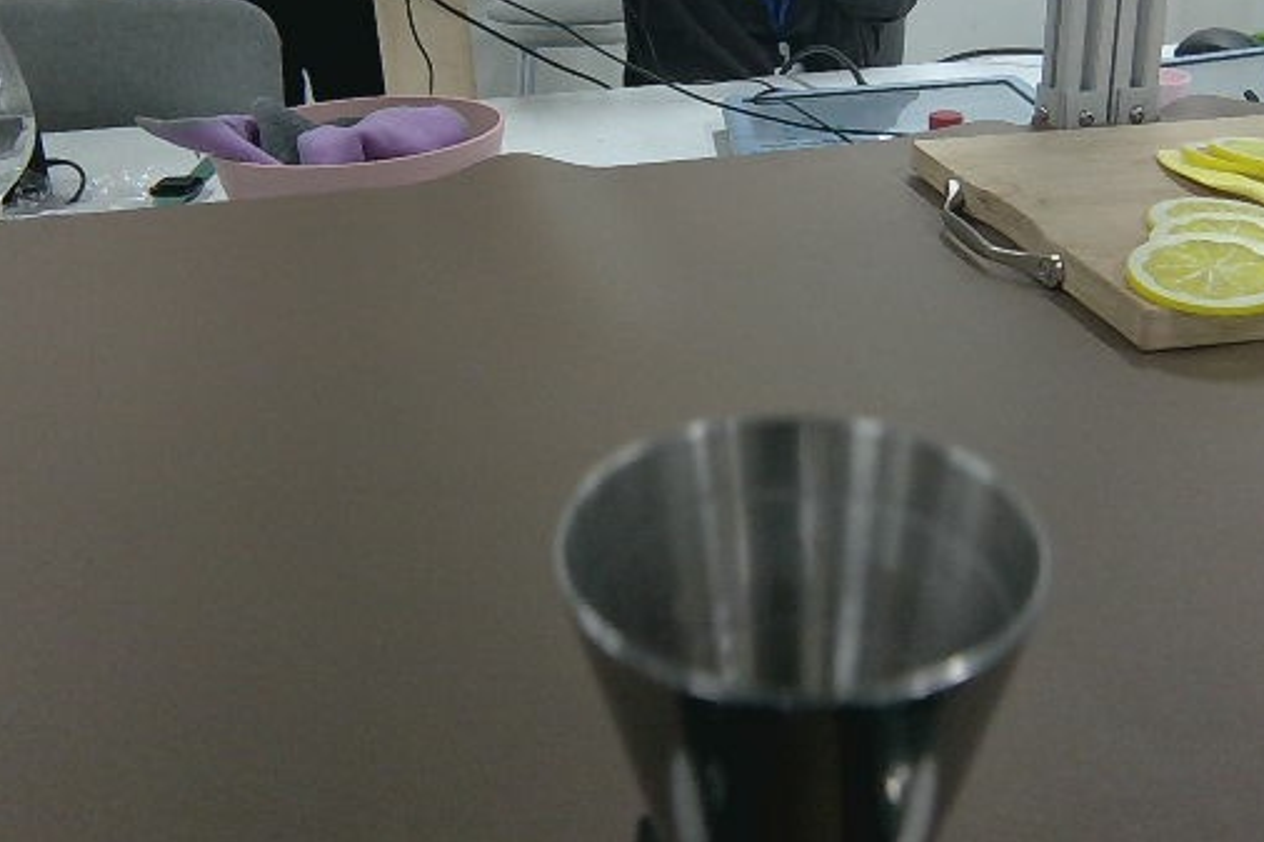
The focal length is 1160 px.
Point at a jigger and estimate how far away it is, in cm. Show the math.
Location: (805, 595)
Edge pixels: (578, 630), (1027, 630)
Size in pixels = 1027 - 578 = 449 px
Actual size ≈ 4.7 cm
Depth = focal length * actual size / size in pixels = 1160 * 4.7 / 449 = 12.1 cm
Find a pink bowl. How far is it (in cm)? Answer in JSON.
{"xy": [333, 176], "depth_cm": 70.1}
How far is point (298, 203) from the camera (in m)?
0.617
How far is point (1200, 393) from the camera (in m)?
0.386
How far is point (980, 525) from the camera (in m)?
0.132
